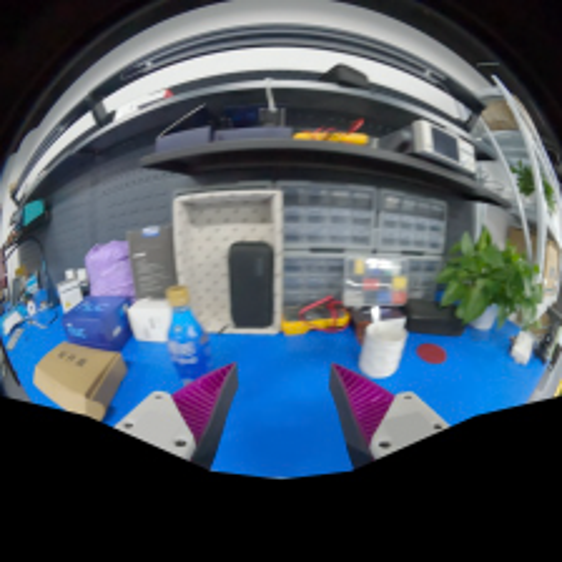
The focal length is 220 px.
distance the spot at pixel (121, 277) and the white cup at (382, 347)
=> 69.5 cm.
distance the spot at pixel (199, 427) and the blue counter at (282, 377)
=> 35.8 cm.
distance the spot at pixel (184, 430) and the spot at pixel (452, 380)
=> 50.9 cm.
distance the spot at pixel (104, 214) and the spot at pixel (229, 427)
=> 95.5 cm.
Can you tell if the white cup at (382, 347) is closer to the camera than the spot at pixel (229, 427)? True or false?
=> False.
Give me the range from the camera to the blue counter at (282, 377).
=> 40.7 cm.
